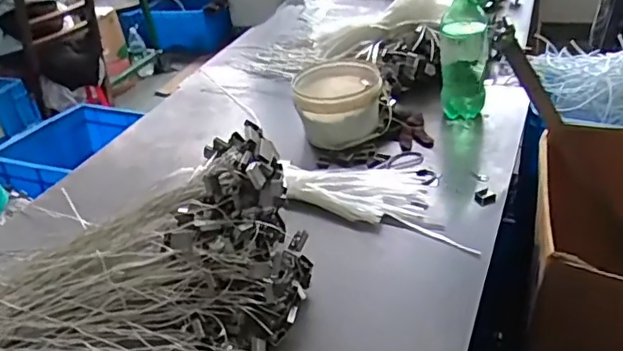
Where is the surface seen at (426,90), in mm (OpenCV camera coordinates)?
(320, -236, 1532)

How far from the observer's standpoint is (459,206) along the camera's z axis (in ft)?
3.526

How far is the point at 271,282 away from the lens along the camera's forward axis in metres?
0.832

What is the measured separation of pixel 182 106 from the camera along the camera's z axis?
67.78 inches

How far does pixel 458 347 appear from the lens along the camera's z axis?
2.818 ft

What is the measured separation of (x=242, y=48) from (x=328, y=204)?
113.1cm

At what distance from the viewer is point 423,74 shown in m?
1.559

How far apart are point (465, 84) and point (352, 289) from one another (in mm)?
634

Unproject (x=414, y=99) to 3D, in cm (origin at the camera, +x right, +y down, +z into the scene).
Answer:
(27.3, -20.3, 146.8)

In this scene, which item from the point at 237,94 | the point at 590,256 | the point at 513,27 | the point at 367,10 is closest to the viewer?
the point at 590,256

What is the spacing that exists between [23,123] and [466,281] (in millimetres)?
2154

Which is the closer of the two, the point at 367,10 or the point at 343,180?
the point at 343,180

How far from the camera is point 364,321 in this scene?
0.887 metres

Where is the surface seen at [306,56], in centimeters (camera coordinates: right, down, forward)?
(-1.5, -39.6, 184.1)

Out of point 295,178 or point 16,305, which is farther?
point 295,178

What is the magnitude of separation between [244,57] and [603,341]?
1.461m

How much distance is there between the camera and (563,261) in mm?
880

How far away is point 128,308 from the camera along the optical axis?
885mm

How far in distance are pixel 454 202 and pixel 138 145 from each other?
0.887m

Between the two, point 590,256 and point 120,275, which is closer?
point 120,275

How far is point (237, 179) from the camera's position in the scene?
89.2 centimetres

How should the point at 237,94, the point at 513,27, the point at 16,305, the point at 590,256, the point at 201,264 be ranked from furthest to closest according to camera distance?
the point at 513,27 → the point at 237,94 → the point at 590,256 → the point at 16,305 → the point at 201,264

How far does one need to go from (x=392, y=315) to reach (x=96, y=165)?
970 millimetres
